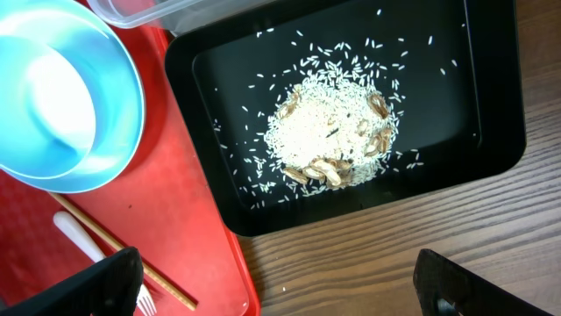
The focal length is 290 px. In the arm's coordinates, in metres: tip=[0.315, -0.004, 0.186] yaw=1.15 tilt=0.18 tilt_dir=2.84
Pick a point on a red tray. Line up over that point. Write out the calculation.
Red tray: pixel (154, 207)
Spot straight below the gripper: (283, 145)
Gap right in the picture ≈ -0.140 m
Gap up in the picture ≈ -0.071 m
Picture right, in the arm's axes = (cos(yaw), sin(yaw)) = (cos(1.15), sin(1.15)) = (0.408, 0.913)
Picture up, in the arm's axes = (-sin(yaw), cos(yaw)) = (-0.913, 0.408)
Move = gap right × picture right + gap up × picture up = -0.140 × (0.408, 0.913) + (-0.071) × (-0.913, 0.408) = (0.008, -0.157) m
Target = tip + move = (0.315, -0.004) + (0.008, -0.157) = (0.323, -0.161) m
Distance to move = √(0.008² + (-0.157)²) = 0.157 m
Lined up to begin with (within 0.02 m)? 0.157 ≥ 0.02, so no
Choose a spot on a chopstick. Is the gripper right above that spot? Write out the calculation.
Chopstick: pixel (82, 218)
Spot straight below the gripper: (283, 145)
Gap right in the picture ≈ -0.221 m
Gap up in the picture ≈ -0.085 m
Picture right, in the arm's axes = (cos(yaw), sin(yaw)) = (cos(1.15), sin(1.15)) = (0.408, 0.913)
Picture up, in the arm's axes = (-sin(yaw), cos(yaw)) = (-0.913, 0.408)
Move = gap right × picture right + gap up × picture up = -0.221 × (0.408, 0.913) + (-0.085) × (-0.913, 0.408) = (-0.013, -0.236) m
Target = tip + move = (0.315, -0.004) + (-0.013, -0.236) = (0.302, -0.240) m
Distance to move = √((-0.013)² + (-0.236)²) = 0.236 m
Lined up (within 0.02 m)? 0.236 ≥ 0.02, so no
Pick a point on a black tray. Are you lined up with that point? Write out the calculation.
Black tray: pixel (462, 121)
Spot straight below the gripper: (283, 145)
Gap right in the picture ≈ 0.169 m
Gap up in the picture ≈ 0.025 m
Picture right, in the arm's axes = (cos(yaw), sin(yaw)) = (cos(1.15), sin(1.15)) = (0.408, 0.913)
Picture up, in the arm's axes = (-sin(yaw), cos(yaw)) = (-0.913, 0.408)
Move = gap right × picture right + gap up × picture up = 0.169 × (0.408, 0.913) + 0.025 × (-0.913, 0.408) = (0.046, 0.164) m
Target = tip + move = (0.315, -0.004) + (0.046, 0.164) = (0.361, 0.160) m
Distance to move = √(0.046² + 0.164²) = 0.170 m
Lined up (within 0.02 m)? 0.170 ≥ 0.02, so no
